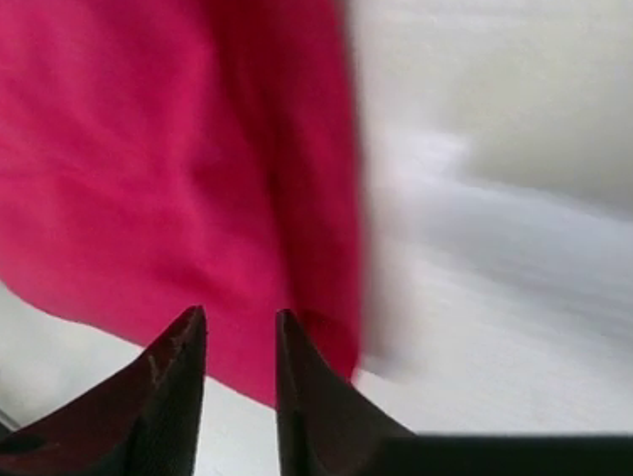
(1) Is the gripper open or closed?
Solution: The gripper is open, with a gap between its fingers.
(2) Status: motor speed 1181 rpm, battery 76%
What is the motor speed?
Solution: 1181 rpm
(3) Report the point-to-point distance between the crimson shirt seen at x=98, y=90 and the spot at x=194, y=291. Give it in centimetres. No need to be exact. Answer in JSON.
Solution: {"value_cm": 6}
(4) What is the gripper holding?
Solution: It doesn't appear to be holding anything.
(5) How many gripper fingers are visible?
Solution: Two fingers
